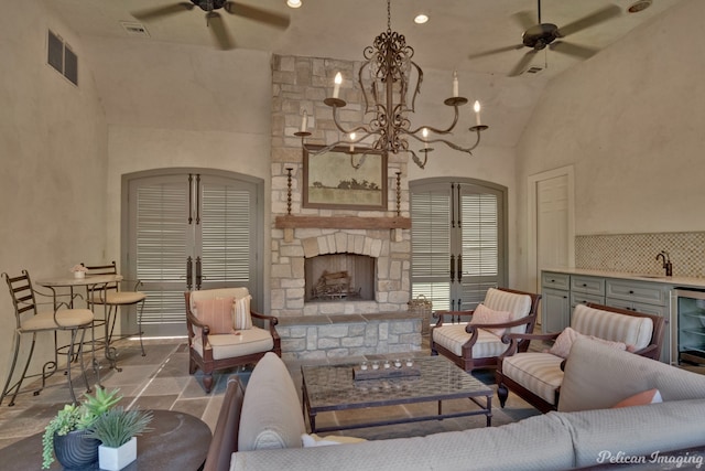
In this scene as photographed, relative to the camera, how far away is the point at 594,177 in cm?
516

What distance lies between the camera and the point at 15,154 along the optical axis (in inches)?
135

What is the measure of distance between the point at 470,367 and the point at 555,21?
3.85 m

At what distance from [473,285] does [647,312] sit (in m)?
2.96

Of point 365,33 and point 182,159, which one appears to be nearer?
point 365,33

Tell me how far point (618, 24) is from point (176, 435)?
18.7 ft

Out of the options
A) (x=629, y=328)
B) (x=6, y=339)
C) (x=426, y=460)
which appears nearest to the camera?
(x=426, y=460)

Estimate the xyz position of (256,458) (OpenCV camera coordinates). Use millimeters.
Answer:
(-256, 590, 1003)

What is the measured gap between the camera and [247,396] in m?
1.52

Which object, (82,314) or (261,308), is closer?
(82,314)

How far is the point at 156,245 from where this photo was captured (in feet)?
18.2

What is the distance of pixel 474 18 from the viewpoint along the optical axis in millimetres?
4141

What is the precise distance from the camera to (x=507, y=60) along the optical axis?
5168mm

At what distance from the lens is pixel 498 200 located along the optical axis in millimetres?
6805

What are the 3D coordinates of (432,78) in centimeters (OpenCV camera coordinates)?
(119, -233, 563)

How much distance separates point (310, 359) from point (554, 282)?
133 inches

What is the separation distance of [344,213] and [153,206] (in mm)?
2817

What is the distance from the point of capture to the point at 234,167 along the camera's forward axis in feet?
18.9

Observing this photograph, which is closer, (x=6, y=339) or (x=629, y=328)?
(x=629, y=328)

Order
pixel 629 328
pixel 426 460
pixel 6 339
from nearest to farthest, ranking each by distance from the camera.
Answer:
pixel 426 460 < pixel 629 328 < pixel 6 339

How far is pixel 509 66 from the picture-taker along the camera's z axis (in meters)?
5.38

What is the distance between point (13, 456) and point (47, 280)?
229 centimetres

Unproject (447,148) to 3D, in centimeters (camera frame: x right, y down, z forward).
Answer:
(164, -150, 652)
